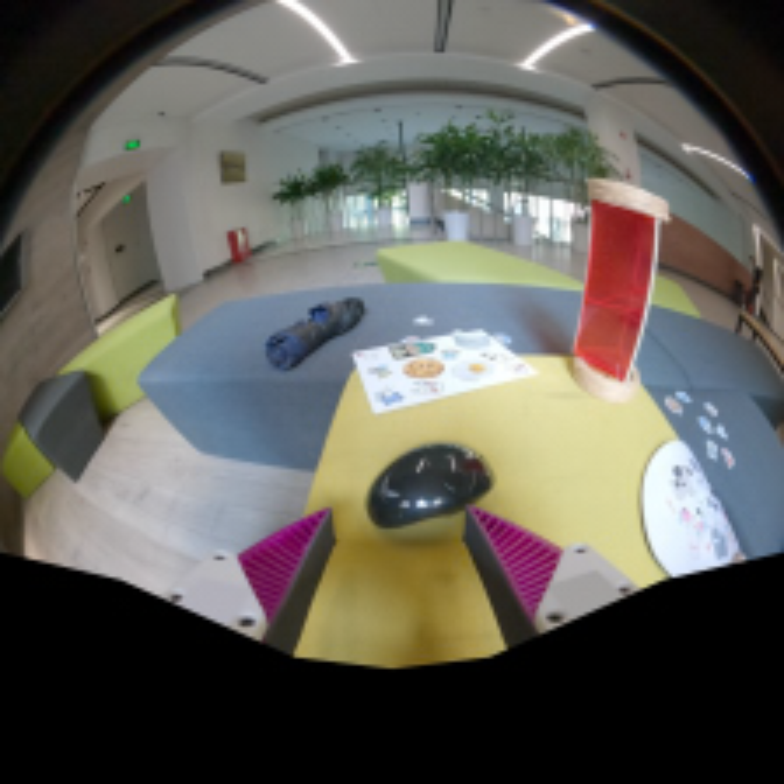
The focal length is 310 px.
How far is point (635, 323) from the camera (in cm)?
24.6
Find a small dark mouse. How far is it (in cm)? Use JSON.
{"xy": [432, 481], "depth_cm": 21.2}
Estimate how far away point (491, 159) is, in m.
2.684
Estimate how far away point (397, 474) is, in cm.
22.2
